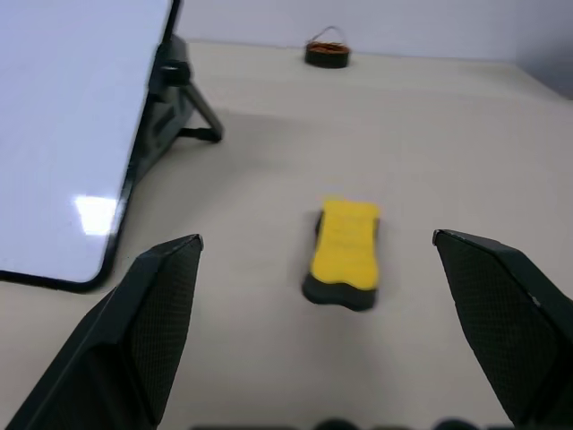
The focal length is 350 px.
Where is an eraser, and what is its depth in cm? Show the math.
Position in the image: (346, 251)
Endpoints: (315, 248), (377, 259)
Size in the image = √((377 - 315)² + (259 - 248)²) = 63 px
Physical size ≈ 3.4 cm
Depth = focal length · physical size / size in the image = 350 · 3.4 / 63 = 18.9 cm
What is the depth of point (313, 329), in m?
0.17
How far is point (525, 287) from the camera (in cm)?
6.6
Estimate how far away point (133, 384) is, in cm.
6.3
